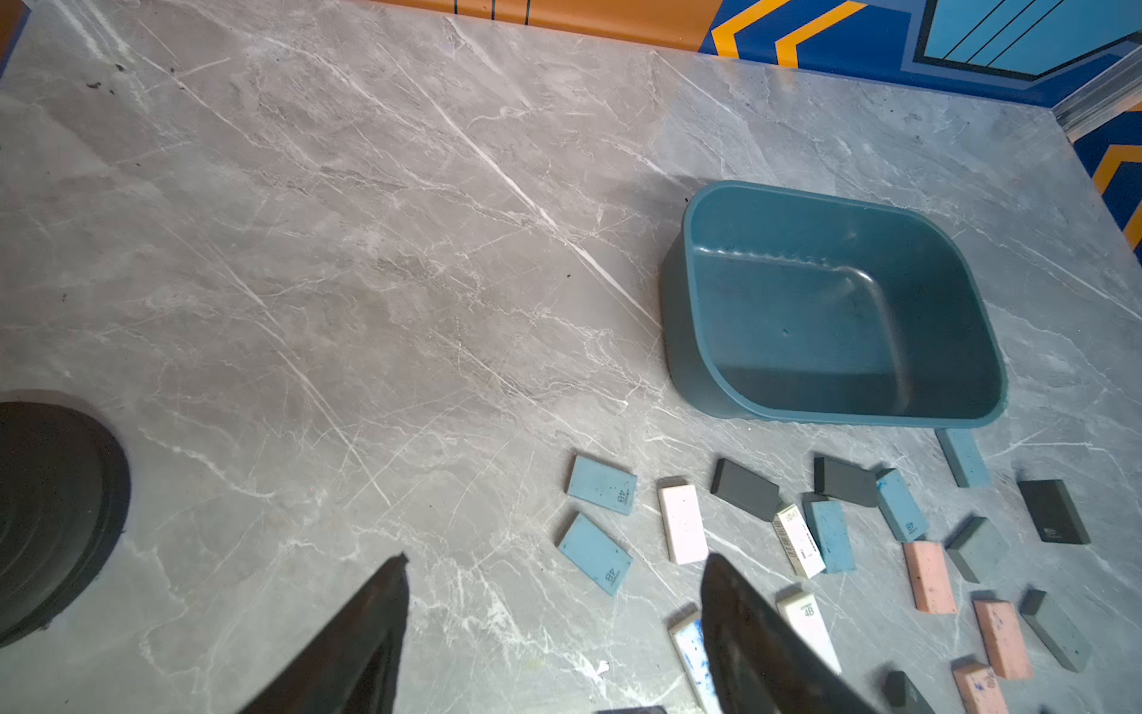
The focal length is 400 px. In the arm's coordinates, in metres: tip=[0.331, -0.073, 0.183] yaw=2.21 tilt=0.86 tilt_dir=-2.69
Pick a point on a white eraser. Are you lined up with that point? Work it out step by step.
White eraser: pixel (680, 497)
Where the gripper would land if lowered vertically: (503, 540)
Gap right in the image ≈ 0.116 m
Gap up in the image ≈ 0.023 m
Image right, in the arm's axes = (cos(yaw), sin(yaw)) = (cos(2.21), sin(2.21)) = (-0.597, 0.803)
Image up, in the arm's axes = (-sin(yaw), cos(yaw)) = (-0.803, -0.597)
Move = gap right · image right + gap up · image up = 0.116 · (-0.597, 0.803) + 0.023 · (-0.803, -0.597) = (-0.088, 0.079) m
Goal = tip + move = (0.331, -0.073) + (-0.088, 0.079) = (0.243, 0.006) m
Length of the move = √((-0.088)² + 0.079²) = 0.118 m
Lined up (within 0.02 m)? 0.118 ≥ 0.02, so no
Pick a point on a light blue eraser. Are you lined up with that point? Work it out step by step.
Light blue eraser: pixel (906, 519)
Where the gripper would land if lowered vertically: (503, 540)
Gap right in the image ≈ 0.297 m
Gap up in the image ≈ 0.009 m
Image right, in the arm's axes = (cos(yaw), sin(yaw)) = (cos(2.21), sin(2.21)) = (-0.597, 0.803)
Image up, in the arm's axes = (-sin(yaw), cos(yaw)) = (-0.803, -0.597)
Move = gap right · image right + gap up · image up = 0.297 · (-0.597, 0.803) + 0.009 · (-0.803, -0.597) = (-0.185, 0.233) m
Goal = tip + move = (0.331, -0.073) + (-0.185, 0.233) = (0.146, 0.160) m
Length of the move = √((-0.185)² + 0.233²) = 0.298 m
Lined up (within 0.02 m)? 0.298 ≥ 0.02, so no
